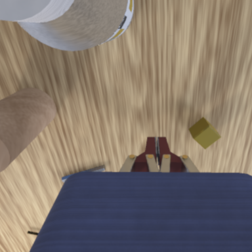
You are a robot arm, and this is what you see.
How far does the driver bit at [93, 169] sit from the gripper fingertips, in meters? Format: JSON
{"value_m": 0.092}

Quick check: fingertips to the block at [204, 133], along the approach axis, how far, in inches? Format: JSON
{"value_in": 0.2}

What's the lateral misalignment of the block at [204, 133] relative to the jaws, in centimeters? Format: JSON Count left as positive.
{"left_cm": -4.9}

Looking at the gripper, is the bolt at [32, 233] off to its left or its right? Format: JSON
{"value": "left"}

